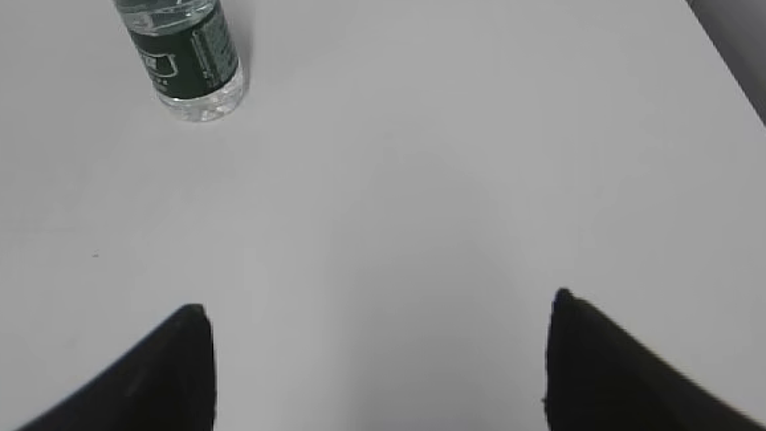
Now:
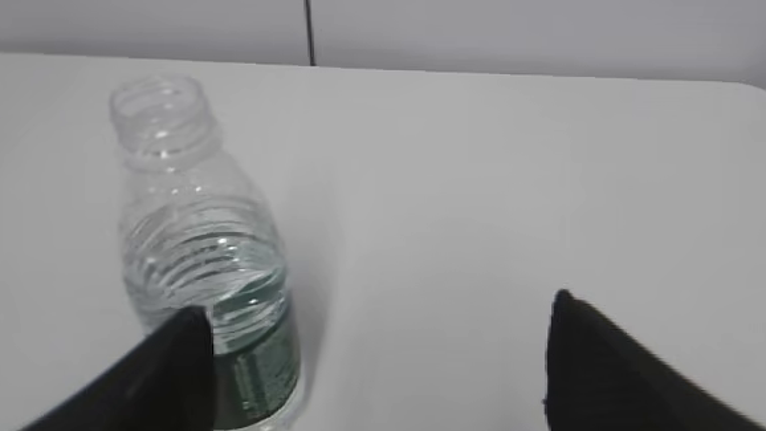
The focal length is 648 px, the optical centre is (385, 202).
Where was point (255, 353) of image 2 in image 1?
[203, 30]
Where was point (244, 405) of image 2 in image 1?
[204, 74]
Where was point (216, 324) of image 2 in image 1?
[174, 5]
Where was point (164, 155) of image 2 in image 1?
out of view
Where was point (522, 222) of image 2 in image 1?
out of view
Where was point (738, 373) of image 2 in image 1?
[533, 27]
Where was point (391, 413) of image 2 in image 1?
[305, 86]
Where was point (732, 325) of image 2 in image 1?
[531, 1]
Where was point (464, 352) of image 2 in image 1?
[350, 46]
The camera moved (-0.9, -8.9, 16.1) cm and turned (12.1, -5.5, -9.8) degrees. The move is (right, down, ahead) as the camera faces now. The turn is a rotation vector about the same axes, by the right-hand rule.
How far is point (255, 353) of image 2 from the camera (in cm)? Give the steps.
In image 1: (203, 30)
Lens distortion: small
Without the rotation = (203, 30) rotated by (-12.1, 5.5, 9.8) degrees = (292, 151)
Shift in y = 151 - 353 = -202 px
Pixels from centre = 151 - 202 = -51 px
Depth = (focal length * move down - pixels from centre * move ahead) / shift = (648 * (-8.9) - (-51) * 16.1) / (-202) = (-5767.2 - (-821.1)) / (-202) = -4946.1 / (-202) = 24.5 cm
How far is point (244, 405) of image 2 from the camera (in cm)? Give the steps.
In image 1: (204, 74)
Lens distortion: small
Without the rotation = (204, 74) rotated by (-12.1, 5.5, 9.8) degrees = (285, 191)
Shift in y = 191 - 405 = -214 px
Pixels from centre = 191 - 202 = -11 px
Depth = (focal length * move down - pixels from centre * move ahead) / shift = (648 * (-8.9) - (-11) * 16.1) / (-214) = (-5767.2 - (-177.1)) / (-214) = -5590.1 / (-214) = 26.1 cm
